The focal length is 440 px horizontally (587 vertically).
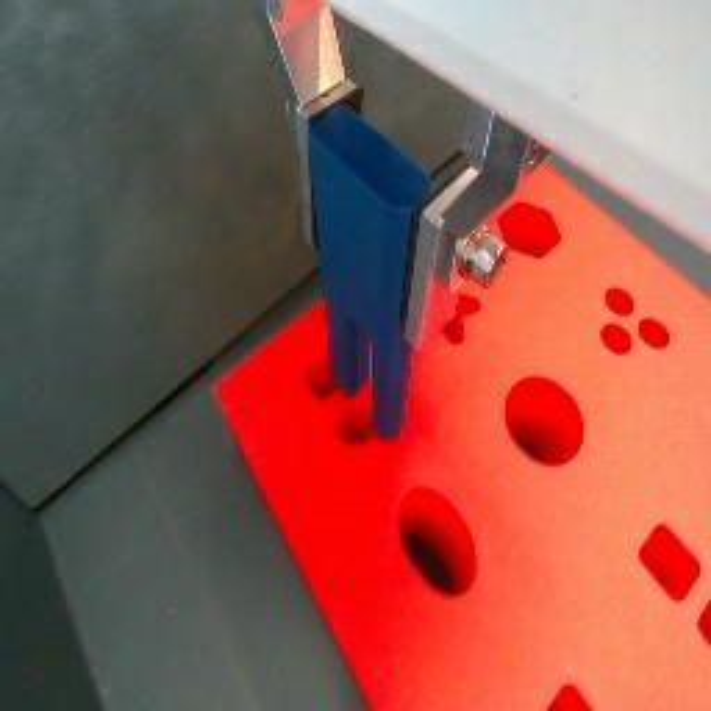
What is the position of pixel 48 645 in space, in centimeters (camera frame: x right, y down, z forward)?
(-13.4, 9.7, 19.4)

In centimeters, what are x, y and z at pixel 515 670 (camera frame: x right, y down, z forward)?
(6.2, 8.6, 15.8)

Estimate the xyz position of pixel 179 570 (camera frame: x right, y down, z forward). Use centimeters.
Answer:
(-8.8, 8.3, 22.6)

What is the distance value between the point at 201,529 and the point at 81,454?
78 mm

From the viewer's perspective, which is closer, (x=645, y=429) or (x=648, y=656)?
(x=648, y=656)

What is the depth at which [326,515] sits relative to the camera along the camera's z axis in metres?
0.19

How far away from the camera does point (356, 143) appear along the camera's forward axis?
121 millimetres

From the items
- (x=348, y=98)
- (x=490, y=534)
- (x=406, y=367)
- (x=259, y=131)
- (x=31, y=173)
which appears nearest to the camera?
(x=348, y=98)

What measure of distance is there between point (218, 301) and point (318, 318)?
79 millimetres

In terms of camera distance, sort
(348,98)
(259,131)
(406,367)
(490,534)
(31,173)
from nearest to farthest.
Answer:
(348,98) → (406,367) → (490,534) → (31,173) → (259,131)

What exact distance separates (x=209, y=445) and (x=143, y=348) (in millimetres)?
58

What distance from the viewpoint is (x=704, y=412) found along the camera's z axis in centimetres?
20.0

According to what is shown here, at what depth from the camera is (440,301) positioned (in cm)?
12.2

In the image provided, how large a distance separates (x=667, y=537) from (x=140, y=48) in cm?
32.0

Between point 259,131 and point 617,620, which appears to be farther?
point 259,131

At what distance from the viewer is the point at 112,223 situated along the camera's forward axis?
24.3 cm

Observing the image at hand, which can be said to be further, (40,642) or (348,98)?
(40,642)

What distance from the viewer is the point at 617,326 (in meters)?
0.22

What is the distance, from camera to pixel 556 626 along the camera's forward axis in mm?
164

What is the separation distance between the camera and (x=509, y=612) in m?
0.17

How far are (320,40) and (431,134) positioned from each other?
0.24 m

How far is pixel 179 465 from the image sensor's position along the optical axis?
0.823 ft

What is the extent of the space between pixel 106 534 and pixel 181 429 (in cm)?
5.7
